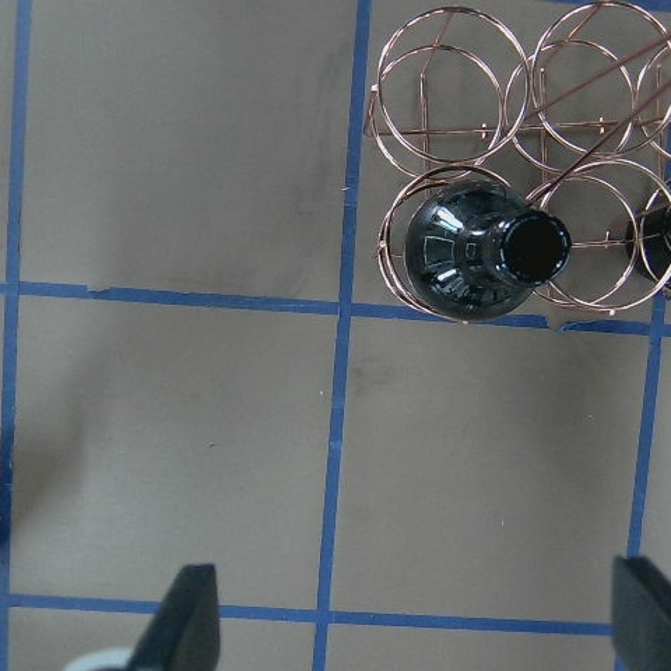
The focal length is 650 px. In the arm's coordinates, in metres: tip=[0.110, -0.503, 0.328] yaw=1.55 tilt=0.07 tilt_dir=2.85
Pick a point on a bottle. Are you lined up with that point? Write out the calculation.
Bottle: at (478, 250)
Going straight down, the gripper lands at: (372, 402)
Gap right in the picture ≈ 0.041 m
Gap up in the picture ≈ 0.092 m
Picture right, in the arm's axes = (cos(yaw), sin(yaw)) = (cos(1.55), sin(1.55)) = (0.021, 1.000)
Picture up, in the arm's axes = (-sin(yaw), cos(yaw)) = (-1.000, 0.021)
Move = gap right × picture right + gap up × picture up = 0.041 × (0.021, 1.000) + 0.092 × (-1.000, 0.021) = (-0.091, 0.043) m
Goal = tip + move = (0.110, -0.503) + (-0.091, 0.043) = (0.019, -0.460) m
Distance to move = √((-0.091)² + 0.043²) = 0.101 m
Lined up (within 0.02 m)? 0.101 ≥ 0.02, so no
